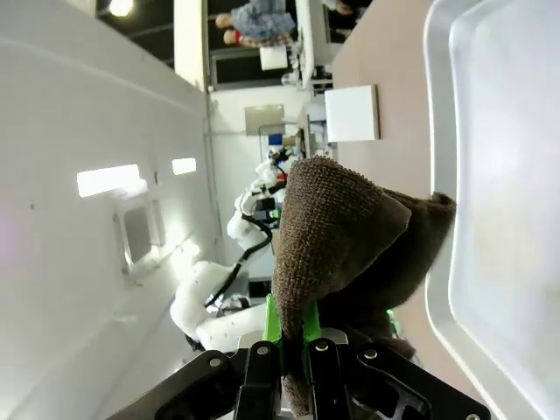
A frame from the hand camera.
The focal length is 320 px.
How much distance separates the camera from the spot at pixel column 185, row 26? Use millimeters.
roughly 5039 millimeters
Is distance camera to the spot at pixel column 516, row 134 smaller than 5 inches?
nope
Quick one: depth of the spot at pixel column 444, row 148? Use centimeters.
roughly 30.5 centimeters
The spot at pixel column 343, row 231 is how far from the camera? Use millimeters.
roughly 123 millimeters
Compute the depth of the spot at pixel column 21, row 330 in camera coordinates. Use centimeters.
roughly 131.8 centimeters
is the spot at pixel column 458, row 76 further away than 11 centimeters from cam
yep
